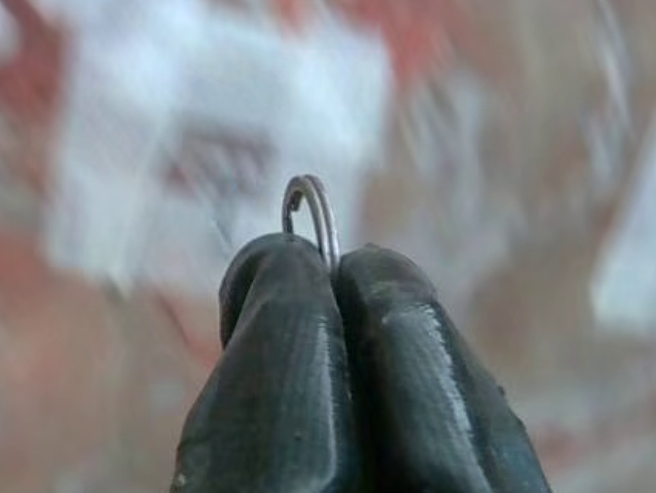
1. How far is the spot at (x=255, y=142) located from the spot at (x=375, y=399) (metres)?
about 0.154 m
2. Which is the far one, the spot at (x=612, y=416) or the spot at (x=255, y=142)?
the spot at (x=612, y=416)
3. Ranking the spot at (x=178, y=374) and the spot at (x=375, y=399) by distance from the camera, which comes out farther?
the spot at (x=178, y=374)
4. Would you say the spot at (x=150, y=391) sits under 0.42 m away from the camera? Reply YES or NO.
YES
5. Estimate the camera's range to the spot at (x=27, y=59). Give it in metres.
about 0.174 m
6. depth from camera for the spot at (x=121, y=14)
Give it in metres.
about 0.179 m
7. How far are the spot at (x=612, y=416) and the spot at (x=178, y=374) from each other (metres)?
about 0.218 m
